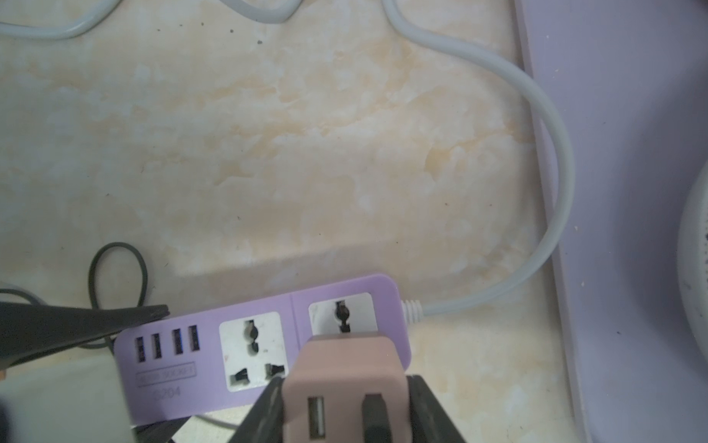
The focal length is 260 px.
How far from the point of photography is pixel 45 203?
171 mm

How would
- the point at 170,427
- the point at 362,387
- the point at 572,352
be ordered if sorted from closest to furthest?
the point at 362,387
the point at 170,427
the point at 572,352

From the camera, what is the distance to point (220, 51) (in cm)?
17.8

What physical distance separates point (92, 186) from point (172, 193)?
58 mm

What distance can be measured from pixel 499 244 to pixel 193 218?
19.7cm

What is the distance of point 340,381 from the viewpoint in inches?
2.93

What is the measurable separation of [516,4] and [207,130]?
0.717ft

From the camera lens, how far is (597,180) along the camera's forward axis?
16.1 cm

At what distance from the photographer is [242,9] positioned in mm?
180

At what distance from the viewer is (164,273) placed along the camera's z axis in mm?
165

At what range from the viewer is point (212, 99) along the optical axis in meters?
0.17

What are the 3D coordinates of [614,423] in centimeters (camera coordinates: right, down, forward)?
(14.8, 10.7, 14.9)

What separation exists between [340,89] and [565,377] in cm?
21.4

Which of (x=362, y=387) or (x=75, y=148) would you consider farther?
(x=75, y=148)

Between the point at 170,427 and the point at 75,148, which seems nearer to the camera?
the point at 170,427

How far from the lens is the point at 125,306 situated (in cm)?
16.3

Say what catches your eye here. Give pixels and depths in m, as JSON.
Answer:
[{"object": "pinkish plug cube", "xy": [346, 371], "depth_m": 0.076}, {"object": "pale purple tray", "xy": [618, 148], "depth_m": 0.162}]

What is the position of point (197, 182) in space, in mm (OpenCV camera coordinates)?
(-106, -24, 170)
